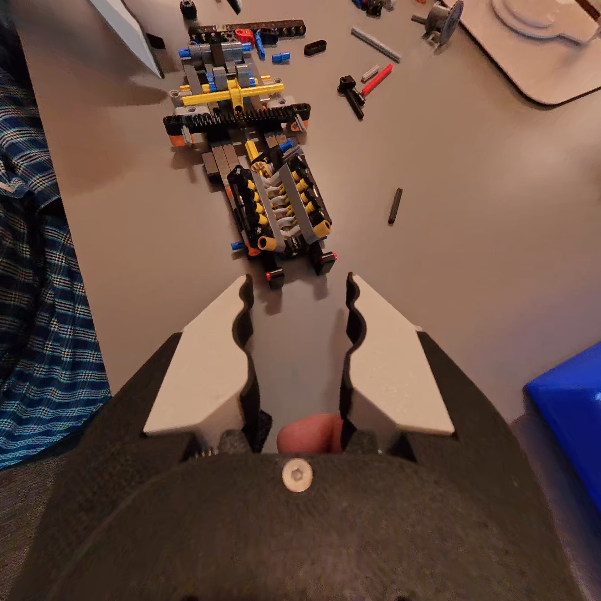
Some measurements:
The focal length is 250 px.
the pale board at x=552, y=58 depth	26.5 centimeters.
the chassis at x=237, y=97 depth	17.5 centimeters.
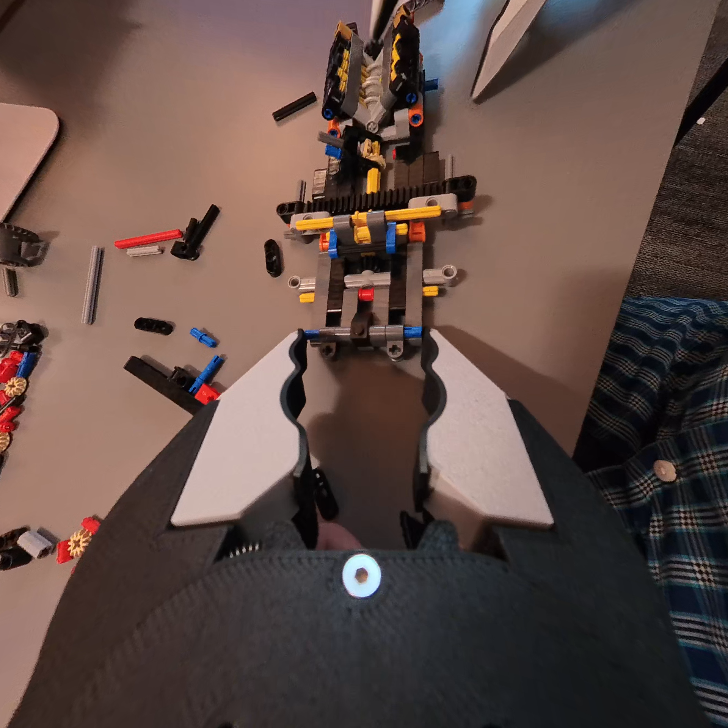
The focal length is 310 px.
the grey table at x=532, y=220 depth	15.9 centimeters.
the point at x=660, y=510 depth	14.9 centimeters.
